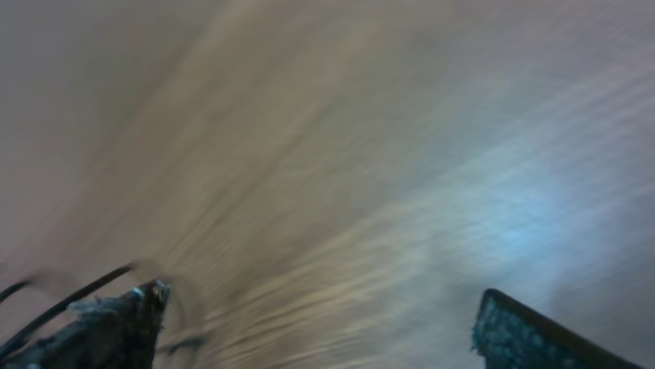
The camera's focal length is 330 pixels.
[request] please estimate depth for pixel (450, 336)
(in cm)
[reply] 21.9
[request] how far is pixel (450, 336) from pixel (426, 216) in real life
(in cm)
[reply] 8.2
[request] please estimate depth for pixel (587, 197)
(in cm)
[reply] 19.1
